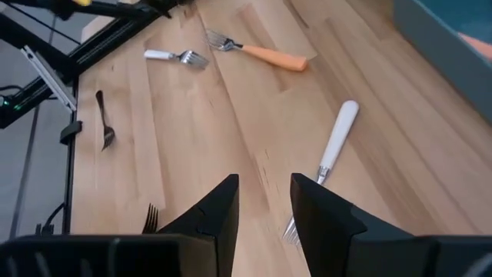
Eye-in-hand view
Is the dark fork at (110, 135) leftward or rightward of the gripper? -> Left.
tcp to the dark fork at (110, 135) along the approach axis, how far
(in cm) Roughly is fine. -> 33 centimeters.
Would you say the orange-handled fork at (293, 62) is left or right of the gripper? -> Right.
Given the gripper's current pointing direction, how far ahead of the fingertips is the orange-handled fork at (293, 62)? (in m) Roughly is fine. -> 0.25 meters.
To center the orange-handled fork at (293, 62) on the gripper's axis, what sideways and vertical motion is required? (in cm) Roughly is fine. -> 5 centimeters to the right, 3 centimeters up.
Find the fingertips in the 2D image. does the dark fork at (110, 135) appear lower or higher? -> Higher.
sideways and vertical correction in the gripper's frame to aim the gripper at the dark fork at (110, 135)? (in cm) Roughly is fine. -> 25 centimeters to the left, 10 centimeters down.
